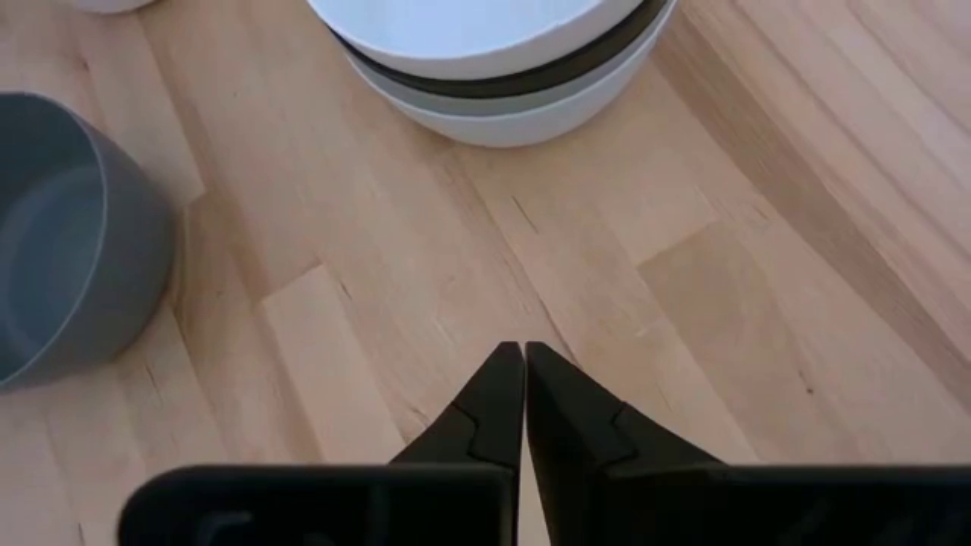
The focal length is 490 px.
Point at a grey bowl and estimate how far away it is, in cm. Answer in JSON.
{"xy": [69, 244], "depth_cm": 29.8}
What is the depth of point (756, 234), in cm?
22.5
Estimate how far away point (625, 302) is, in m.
0.230
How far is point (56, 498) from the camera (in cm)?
26.6
